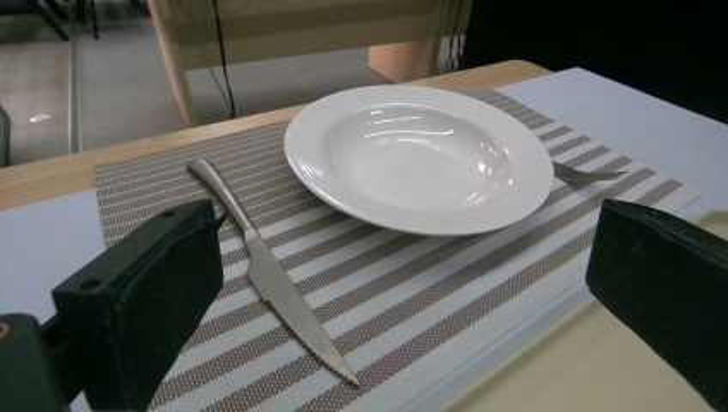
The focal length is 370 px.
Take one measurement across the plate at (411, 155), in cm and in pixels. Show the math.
True span ≈ 20.4 cm
Edge pixels: (289, 160), (550, 160)
Span in pixels = 550 - 289 = 261 px
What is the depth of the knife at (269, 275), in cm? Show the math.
True span ≈ 2.0 cm
Edge pixels: (254, 286), (281, 268)
Span in pixels = √((281 - 254)² + (286 - 268)²) = 32 px
Depth = focal length × true span / span in pixels = 370 × 2.0 / 32 = 23.1 cm
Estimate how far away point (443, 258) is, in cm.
25.8
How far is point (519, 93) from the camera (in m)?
0.480
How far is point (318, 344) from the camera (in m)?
0.201
